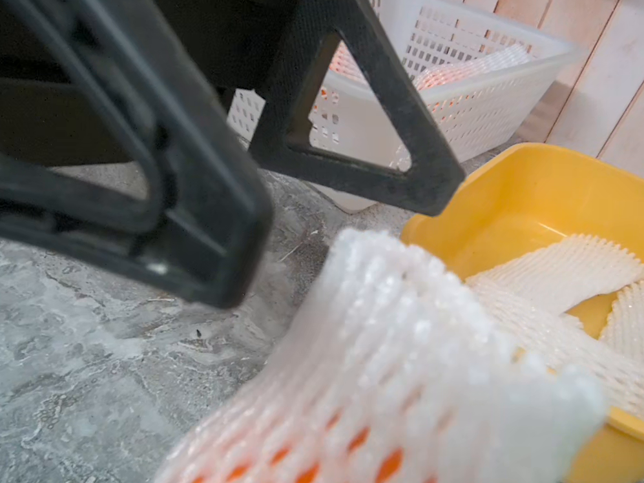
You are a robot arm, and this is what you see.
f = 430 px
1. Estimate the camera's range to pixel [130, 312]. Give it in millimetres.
Roughly 250 millimetres
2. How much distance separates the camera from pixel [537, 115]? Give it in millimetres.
Roughly 587 millimetres
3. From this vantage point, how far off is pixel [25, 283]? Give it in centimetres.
Roughly 25.6 centimetres
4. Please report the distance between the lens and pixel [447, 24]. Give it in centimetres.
Roughly 57.2 centimetres
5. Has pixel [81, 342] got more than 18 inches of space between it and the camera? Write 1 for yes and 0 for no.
0
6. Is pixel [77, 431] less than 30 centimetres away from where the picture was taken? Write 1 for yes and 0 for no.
1
